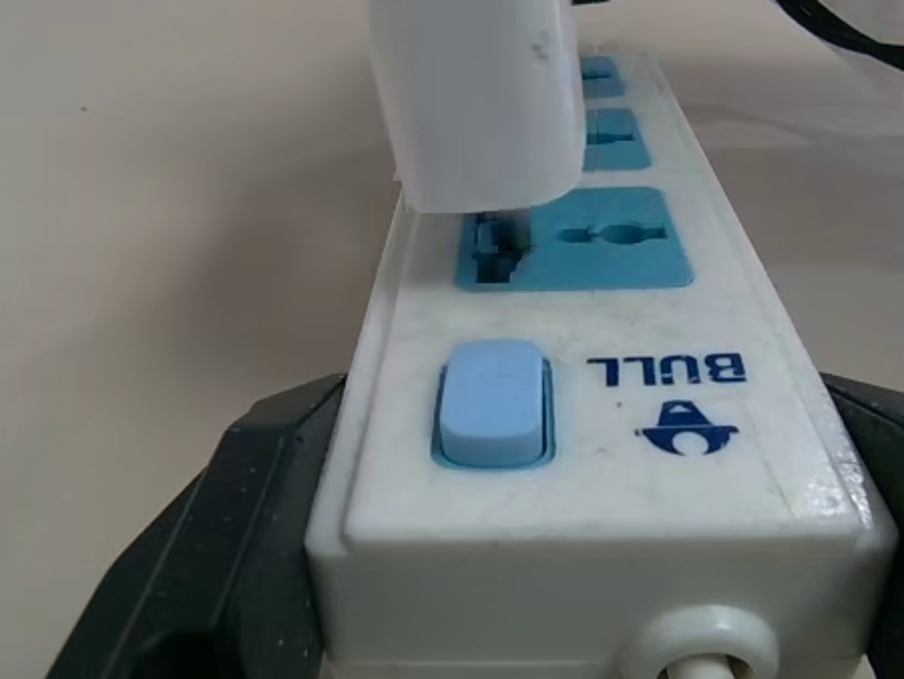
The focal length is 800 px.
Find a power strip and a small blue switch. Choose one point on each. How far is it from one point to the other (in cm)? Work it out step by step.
Power strip: at (513, 601), depth ≈ 7.9 cm
Small blue switch: at (491, 416), depth ≈ 8.2 cm
Difference in the image plane ≈ 1.8 cm
Depth difference = 8.2 - 7.9 = 0.3 cm
Straight-line distance = sqrt(difference in the image plane^2 + depth difference^2) = sqrt(1.8^2 + 0.3^2) = 1.8 cm
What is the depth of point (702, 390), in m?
0.09
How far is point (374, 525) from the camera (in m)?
0.07
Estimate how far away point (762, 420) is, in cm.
8.5
